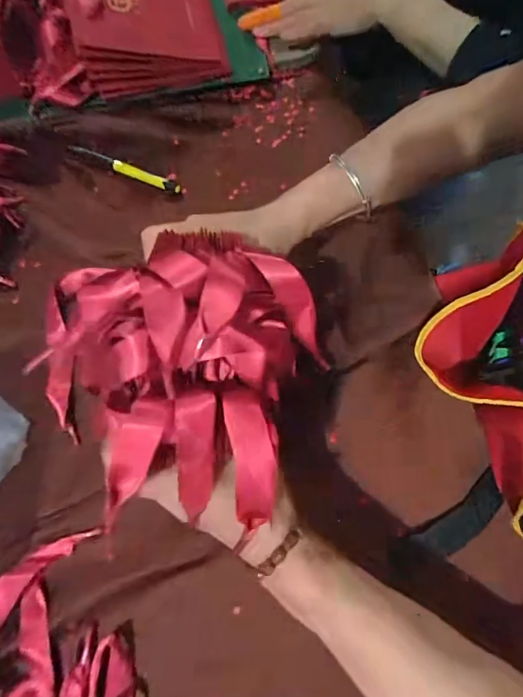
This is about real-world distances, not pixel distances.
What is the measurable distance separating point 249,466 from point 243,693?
0.238 m

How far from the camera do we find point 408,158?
317 millimetres

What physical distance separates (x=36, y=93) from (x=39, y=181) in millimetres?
90

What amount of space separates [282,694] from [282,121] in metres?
0.521

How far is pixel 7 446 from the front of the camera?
395 millimetres

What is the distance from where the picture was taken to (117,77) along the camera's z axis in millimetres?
424

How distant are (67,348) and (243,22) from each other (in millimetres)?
398

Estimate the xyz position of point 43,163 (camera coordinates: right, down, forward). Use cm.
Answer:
(-22.1, -19.7, 44.8)

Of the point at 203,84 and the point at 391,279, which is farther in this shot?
the point at 203,84

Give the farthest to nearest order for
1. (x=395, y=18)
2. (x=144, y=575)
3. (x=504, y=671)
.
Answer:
(x=395, y=18), (x=144, y=575), (x=504, y=671)

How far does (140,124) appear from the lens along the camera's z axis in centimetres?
45.2

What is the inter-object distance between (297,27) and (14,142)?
32.4 cm

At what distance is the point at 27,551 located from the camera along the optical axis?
378 mm

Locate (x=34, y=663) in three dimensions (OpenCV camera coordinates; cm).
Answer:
(-16.4, 22.8, 36.6)

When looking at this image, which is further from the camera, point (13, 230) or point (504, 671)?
point (13, 230)

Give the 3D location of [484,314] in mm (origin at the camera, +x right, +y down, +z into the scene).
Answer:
(202, -34, 357)

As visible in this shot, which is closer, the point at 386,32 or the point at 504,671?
the point at 504,671

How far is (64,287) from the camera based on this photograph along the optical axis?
432 millimetres

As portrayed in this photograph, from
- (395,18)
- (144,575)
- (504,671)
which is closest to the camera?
(504,671)

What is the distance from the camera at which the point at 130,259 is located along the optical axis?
41.7 centimetres

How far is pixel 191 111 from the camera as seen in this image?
45.2 cm

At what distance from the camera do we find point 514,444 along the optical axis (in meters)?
0.242

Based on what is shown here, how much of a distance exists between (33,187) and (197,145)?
6.72 inches
